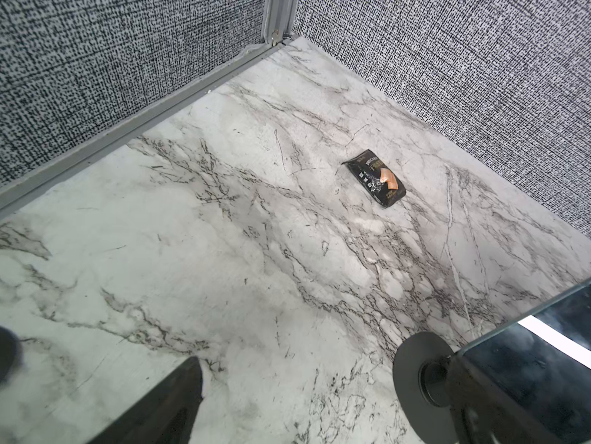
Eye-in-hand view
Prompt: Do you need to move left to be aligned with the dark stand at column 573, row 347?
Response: No.

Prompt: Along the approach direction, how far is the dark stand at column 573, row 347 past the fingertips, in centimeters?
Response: The dark stand at column 573, row 347: 4 cm.

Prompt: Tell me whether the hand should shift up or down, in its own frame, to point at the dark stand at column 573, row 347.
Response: The gripper should go down.

